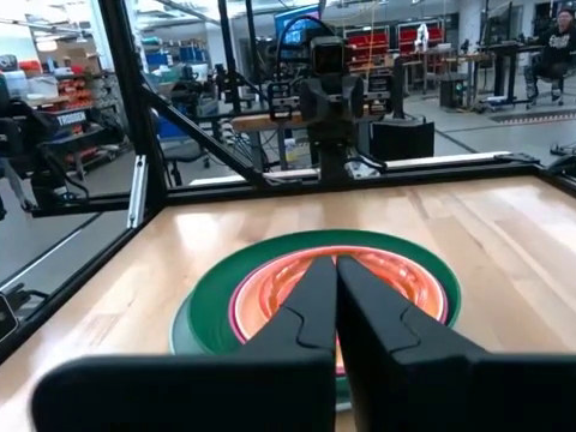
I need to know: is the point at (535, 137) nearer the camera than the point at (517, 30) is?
yes
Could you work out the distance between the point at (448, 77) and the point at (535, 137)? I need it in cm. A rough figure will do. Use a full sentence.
The vector from the point at (448, 77) to the point at (535, 137) has a length of 170 centimeters.
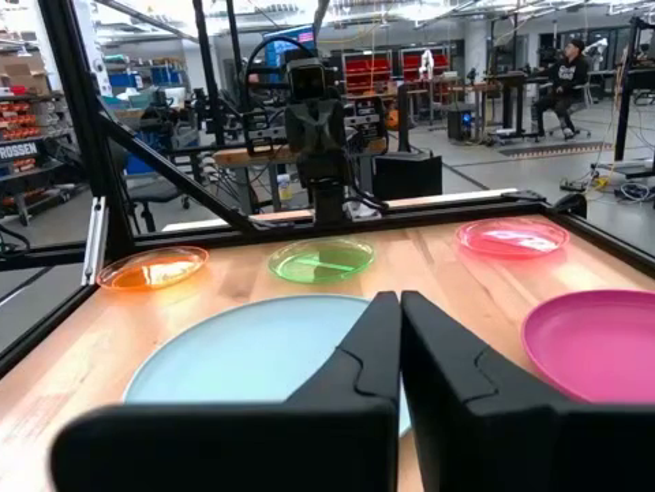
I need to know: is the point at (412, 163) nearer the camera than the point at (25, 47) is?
yes
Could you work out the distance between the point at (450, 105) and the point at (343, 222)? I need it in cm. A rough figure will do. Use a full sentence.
The vector from the point at (450, 105) to the point at (343, 222) has a length of 511 centimeters.
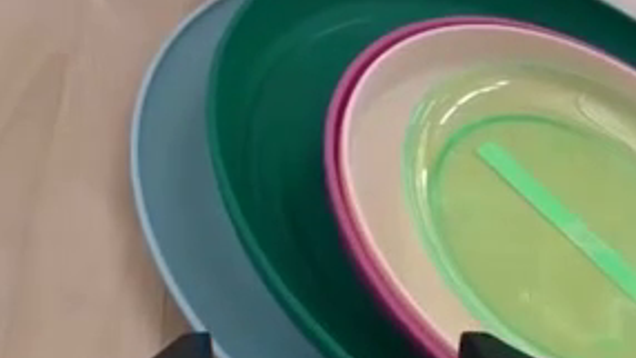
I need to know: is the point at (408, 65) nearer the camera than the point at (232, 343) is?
no
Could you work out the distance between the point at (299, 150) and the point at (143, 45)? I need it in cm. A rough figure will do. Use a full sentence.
The vector from the point at (299, 150) to the point at (143, 45) has a length of 9 centimeters.
